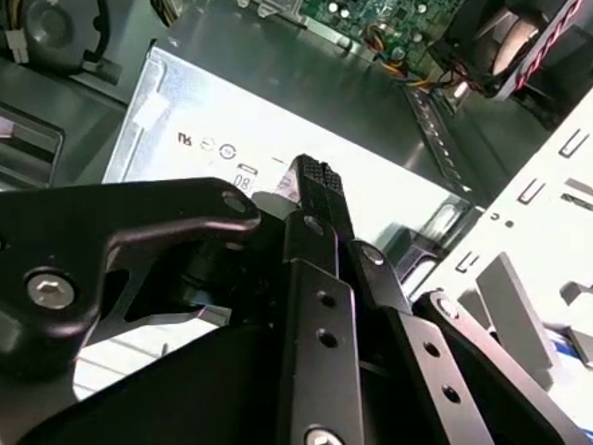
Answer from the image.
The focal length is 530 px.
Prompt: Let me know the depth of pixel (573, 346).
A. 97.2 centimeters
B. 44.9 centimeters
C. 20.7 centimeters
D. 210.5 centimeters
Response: B.

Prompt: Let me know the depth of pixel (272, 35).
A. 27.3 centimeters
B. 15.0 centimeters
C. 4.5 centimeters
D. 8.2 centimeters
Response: A.

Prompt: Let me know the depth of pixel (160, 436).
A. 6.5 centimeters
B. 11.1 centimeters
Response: A.

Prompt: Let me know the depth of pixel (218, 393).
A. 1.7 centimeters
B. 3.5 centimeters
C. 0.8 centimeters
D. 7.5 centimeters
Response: D.

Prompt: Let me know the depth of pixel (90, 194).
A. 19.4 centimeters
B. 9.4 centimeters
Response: B.

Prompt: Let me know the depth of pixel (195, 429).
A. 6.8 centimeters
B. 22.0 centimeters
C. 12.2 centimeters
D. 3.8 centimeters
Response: A.

